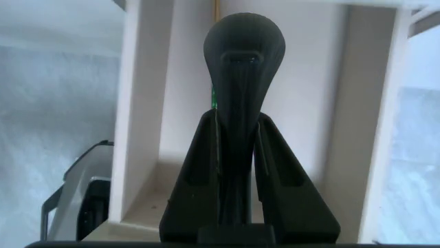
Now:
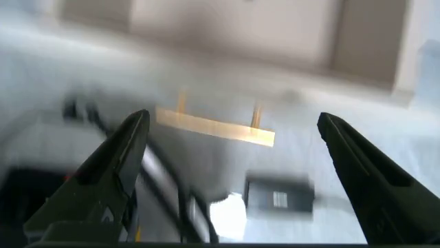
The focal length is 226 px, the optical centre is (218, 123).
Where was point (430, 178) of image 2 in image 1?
out of view
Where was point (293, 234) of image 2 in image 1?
out of view
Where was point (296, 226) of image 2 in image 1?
out of view
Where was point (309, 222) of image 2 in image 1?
out of view
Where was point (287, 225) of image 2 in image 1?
out of view
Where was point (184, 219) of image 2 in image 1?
out of view
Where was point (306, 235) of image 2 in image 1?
out of view
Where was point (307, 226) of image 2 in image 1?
out of view
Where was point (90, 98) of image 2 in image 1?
hidden
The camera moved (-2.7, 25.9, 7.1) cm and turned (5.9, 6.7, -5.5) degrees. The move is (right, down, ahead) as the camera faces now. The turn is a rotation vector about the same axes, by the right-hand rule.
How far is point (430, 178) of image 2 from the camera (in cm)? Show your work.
In image 1: out of view, so can't triangulate
Depth ≈ 71.4 cm
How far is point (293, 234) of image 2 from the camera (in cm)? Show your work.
In image 1: out of view, so can't triangulate
Depth ≈ 75.7 cm
